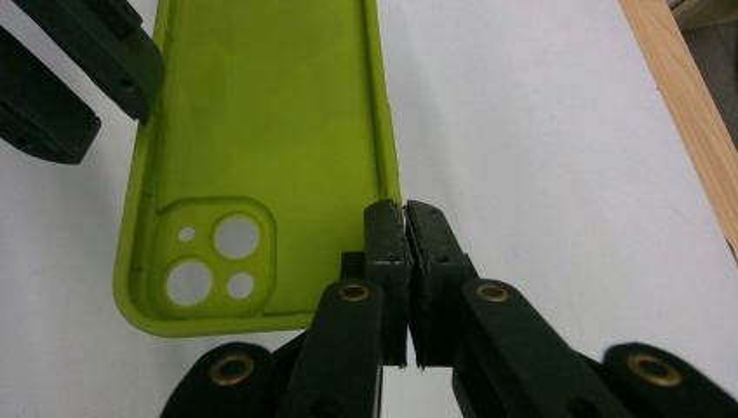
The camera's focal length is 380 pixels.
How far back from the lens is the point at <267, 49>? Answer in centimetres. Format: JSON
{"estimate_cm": 12.0}

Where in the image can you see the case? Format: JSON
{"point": [261, 112]}

